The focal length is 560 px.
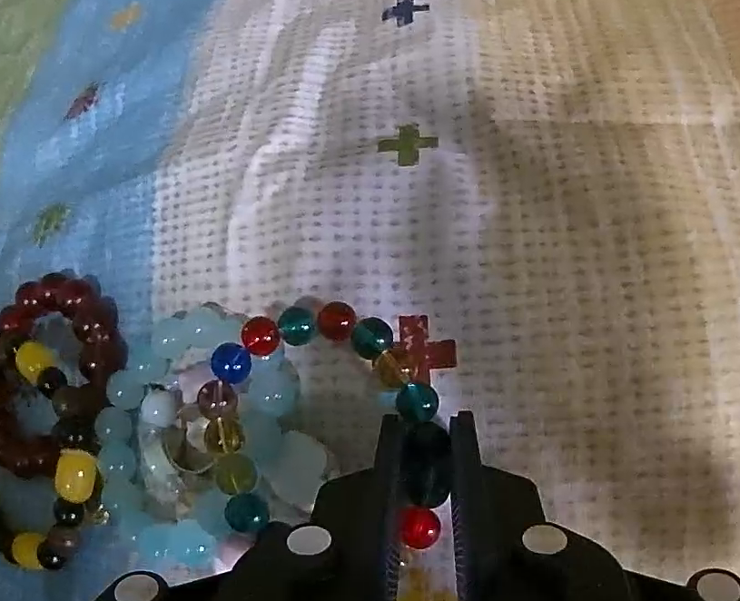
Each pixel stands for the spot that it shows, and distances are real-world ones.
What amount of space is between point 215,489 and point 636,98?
15.4 centimetres

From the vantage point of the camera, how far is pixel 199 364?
0.475 ft

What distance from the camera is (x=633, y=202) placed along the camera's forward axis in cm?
12.7

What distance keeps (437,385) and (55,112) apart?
20.8 centimetres

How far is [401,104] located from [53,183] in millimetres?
143

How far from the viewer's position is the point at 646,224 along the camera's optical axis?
124 mm

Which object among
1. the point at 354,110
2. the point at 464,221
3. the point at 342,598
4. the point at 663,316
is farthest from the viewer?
the point at 354,110

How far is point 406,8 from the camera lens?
171mm

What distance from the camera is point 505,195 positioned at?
137 mm

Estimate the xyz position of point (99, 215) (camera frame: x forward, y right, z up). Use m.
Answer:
(0.178, -0.095, 0.029)

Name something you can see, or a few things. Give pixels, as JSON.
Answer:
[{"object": "multicolour bead bracelet", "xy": [338, 321]}]

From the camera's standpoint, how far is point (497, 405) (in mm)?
120

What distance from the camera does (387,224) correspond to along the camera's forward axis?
14.2 cm

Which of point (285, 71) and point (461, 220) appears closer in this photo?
point (461, 220)

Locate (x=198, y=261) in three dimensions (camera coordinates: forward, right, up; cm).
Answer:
(15.7, -5.0, 1.1)

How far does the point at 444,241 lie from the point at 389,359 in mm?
32

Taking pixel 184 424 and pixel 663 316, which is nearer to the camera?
pixel 663 316

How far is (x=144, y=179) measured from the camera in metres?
0.18
